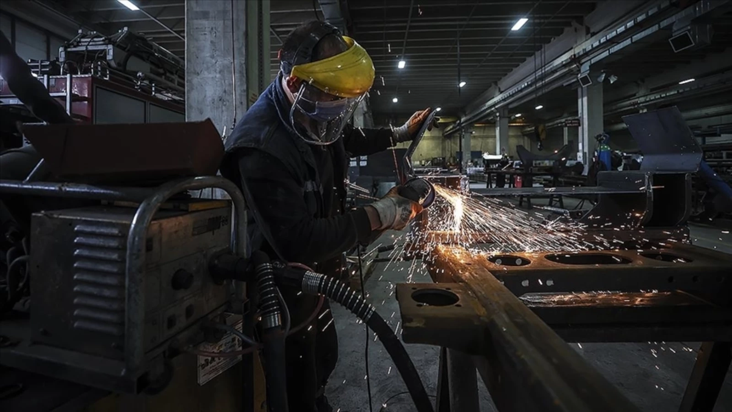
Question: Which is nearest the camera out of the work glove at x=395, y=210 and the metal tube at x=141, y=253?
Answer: the metal tube

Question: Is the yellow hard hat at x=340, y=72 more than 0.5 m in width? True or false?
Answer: false

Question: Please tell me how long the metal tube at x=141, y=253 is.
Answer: 0.37 m

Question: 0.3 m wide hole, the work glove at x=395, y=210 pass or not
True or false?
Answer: true

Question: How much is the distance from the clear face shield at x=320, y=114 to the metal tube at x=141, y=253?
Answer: 0.69 m

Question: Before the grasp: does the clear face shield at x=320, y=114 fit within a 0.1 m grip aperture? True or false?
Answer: false

